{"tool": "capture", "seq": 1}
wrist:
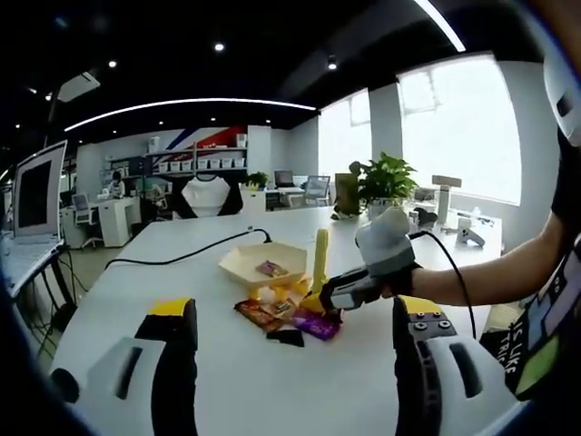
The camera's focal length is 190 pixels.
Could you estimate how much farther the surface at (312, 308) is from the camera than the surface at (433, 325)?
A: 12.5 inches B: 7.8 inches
B: 7.8 inches

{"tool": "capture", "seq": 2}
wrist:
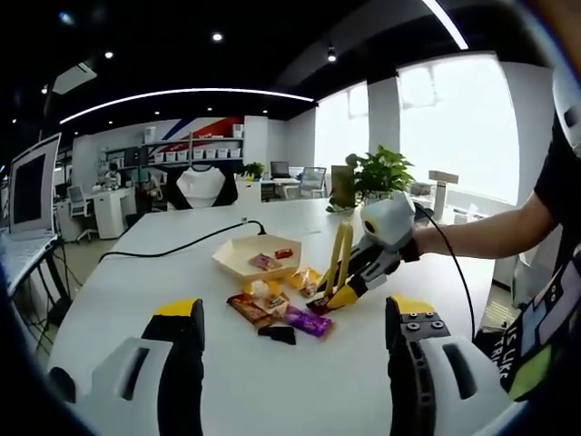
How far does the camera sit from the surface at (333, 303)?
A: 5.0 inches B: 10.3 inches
B: 10.3 inches

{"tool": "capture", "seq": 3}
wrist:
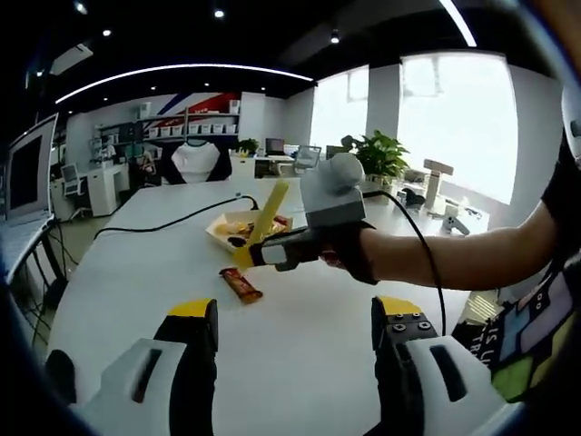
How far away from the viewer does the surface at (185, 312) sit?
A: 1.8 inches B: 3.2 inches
B: 3.2 inches

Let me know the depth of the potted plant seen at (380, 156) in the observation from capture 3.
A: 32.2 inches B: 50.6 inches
A: 32.2 inches

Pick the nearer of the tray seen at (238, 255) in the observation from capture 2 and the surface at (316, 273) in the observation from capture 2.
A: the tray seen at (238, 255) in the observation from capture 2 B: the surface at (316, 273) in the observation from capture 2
B: the surface at (316, 273) in the observation from capture 2

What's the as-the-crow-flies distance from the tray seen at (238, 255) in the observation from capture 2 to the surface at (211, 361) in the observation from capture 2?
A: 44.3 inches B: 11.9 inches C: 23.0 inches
B: 11.9 inches

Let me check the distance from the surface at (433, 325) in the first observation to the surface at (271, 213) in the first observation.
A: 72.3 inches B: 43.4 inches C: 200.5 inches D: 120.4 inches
B: 43.4 inches

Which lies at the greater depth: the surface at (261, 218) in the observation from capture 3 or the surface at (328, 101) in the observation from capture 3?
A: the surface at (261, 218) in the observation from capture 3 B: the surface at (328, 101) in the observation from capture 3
B: the surface at (328, 101) in the observation from capture 3

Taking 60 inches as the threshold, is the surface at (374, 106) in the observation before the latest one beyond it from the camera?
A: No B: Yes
B: Yes

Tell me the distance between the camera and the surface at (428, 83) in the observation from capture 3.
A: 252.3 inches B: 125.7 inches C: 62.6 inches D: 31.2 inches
C: 62.6 inches

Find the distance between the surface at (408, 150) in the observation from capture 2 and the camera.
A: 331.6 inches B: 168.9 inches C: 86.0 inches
C: 86.0 inches

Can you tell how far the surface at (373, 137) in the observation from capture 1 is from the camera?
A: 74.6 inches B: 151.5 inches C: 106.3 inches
C: 106.3 inches

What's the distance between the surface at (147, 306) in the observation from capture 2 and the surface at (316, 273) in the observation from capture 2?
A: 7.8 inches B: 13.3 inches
B: 13.3 inches

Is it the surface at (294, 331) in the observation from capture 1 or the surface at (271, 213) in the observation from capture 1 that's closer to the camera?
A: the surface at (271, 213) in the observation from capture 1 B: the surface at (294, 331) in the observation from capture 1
B: the surface at (294, 331) in the observation from capture 1

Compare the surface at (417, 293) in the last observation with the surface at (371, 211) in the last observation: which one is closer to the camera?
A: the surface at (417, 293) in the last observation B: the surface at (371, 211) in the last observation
A: the surface at (417, 293) in the last observation

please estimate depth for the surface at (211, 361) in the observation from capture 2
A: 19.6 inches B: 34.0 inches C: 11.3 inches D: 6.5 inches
D: 6.5 inches

